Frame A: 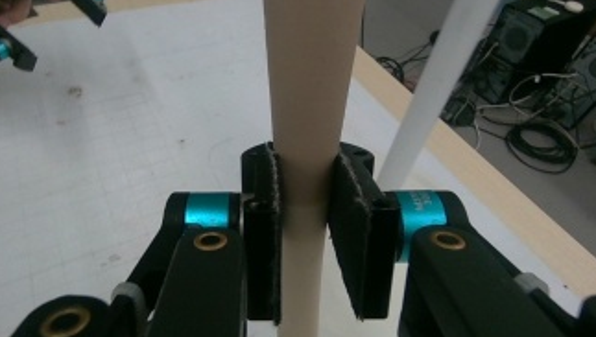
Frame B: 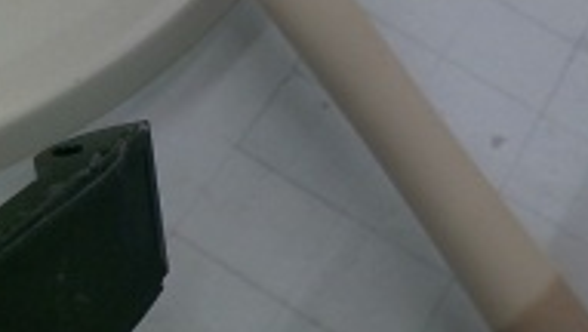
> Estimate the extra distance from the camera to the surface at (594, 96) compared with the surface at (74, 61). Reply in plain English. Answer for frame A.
96.2 cm, approximately.
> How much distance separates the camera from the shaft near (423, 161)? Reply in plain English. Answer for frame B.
Approximately 12.5 cm.
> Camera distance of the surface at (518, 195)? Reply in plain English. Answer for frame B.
Around 12.7 cm.
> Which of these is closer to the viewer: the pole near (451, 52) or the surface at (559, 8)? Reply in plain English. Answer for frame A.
It's the pole near (451, 52).
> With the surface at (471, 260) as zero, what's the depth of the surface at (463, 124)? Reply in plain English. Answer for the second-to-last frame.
By about 147.8 cm.
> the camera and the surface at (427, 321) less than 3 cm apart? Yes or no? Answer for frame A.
no
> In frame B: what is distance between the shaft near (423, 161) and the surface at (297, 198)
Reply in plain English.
Around 2.5 cm.
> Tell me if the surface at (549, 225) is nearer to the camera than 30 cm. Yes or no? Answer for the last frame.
yes
